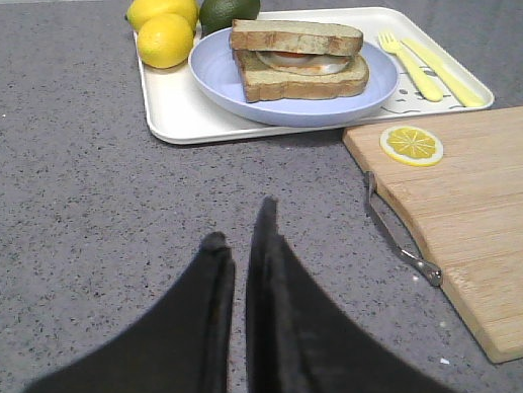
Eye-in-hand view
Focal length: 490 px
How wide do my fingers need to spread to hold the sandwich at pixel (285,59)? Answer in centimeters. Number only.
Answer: 8.0
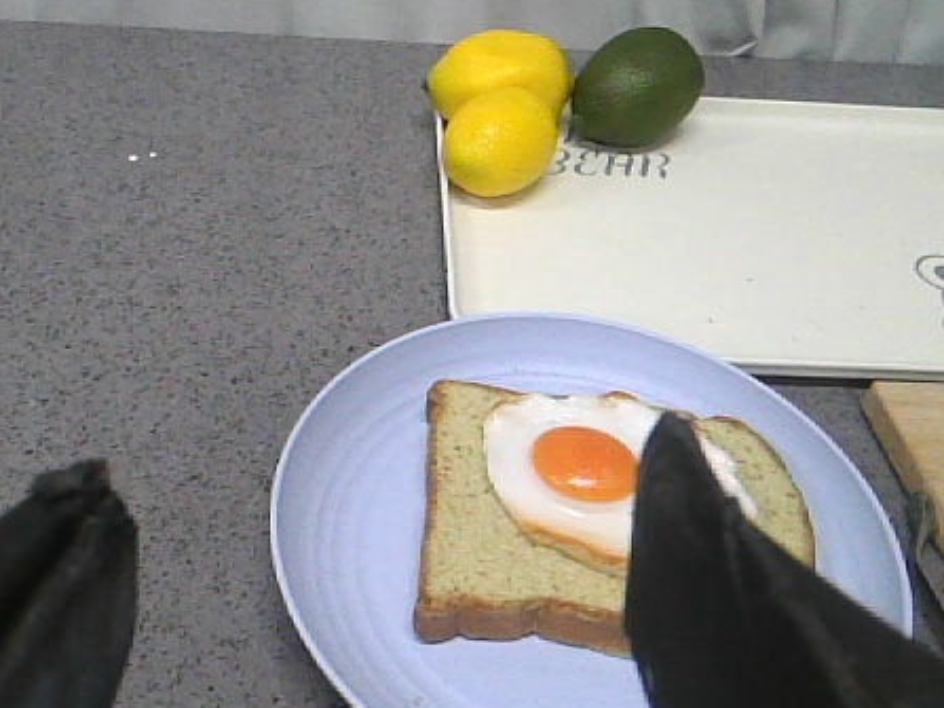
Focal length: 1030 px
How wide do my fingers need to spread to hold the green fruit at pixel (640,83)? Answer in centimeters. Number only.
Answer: 8.1
